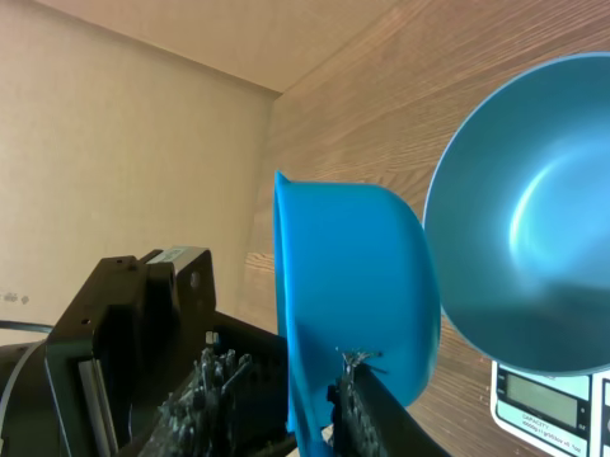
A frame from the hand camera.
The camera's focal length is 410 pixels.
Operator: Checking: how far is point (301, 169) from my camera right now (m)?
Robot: 0.775 meters
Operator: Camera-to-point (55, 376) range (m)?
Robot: 0.109 meters
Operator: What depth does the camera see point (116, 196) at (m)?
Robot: 0.815 meters
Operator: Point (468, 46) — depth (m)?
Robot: 0.443 meters
